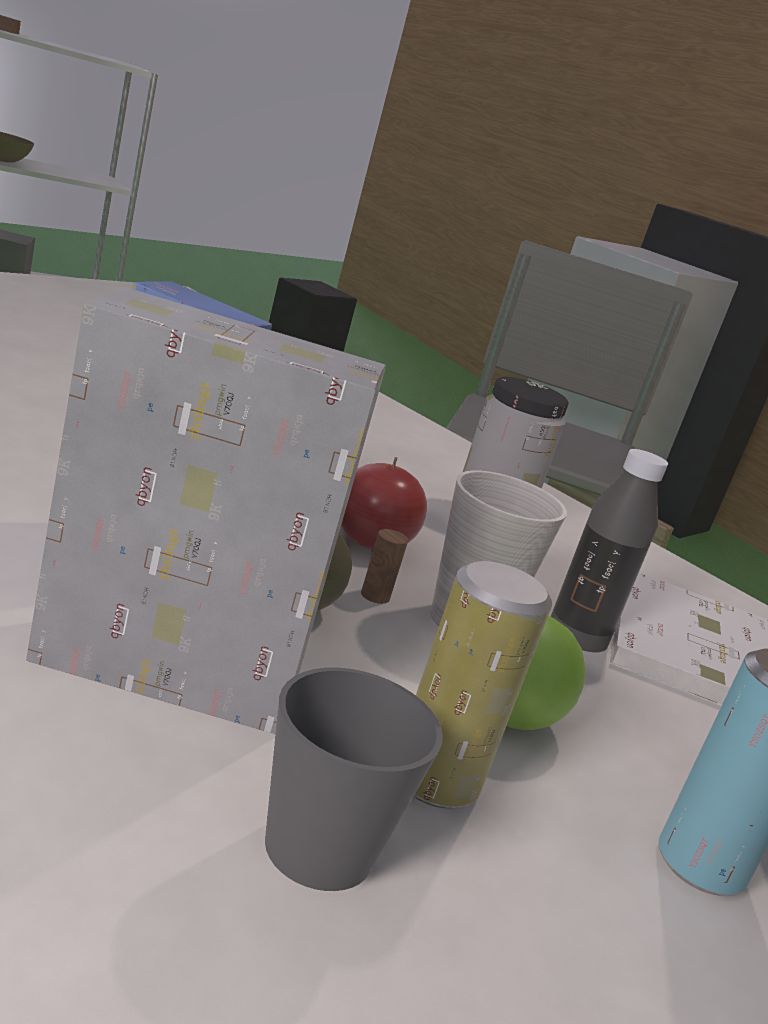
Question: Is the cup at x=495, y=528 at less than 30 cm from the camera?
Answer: No

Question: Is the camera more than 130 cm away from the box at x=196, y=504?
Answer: No

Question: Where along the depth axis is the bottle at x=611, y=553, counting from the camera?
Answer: 76.1 cm

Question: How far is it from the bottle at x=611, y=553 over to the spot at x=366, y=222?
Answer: 506.0 cm

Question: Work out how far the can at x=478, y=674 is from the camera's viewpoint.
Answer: 52.7 cm

